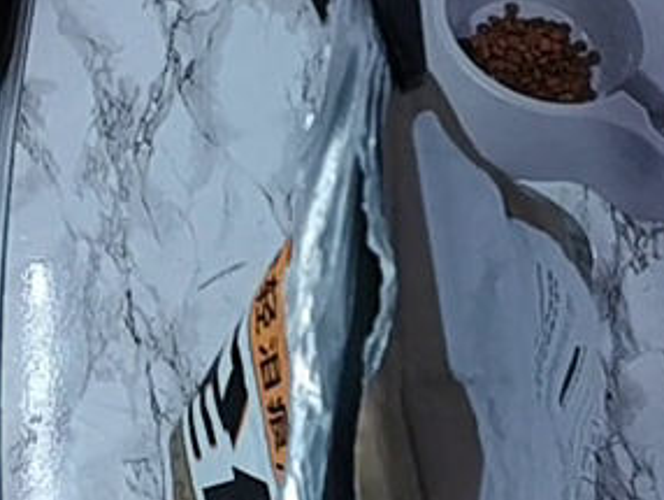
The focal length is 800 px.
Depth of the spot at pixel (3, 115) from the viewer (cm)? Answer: 45.6 cm
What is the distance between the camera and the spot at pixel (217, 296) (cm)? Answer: 42.0 cm
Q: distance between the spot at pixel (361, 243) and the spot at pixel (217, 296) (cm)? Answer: 33.3 cm
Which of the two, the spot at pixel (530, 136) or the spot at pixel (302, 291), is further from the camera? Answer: the spot at pixel (530, 136)
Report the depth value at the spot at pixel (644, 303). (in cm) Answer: 43.2 cm
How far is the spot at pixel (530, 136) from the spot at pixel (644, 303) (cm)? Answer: 11.6 cm
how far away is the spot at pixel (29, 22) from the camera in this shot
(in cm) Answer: 48.5 cm
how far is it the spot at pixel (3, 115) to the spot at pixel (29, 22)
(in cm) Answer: 7.2 cm
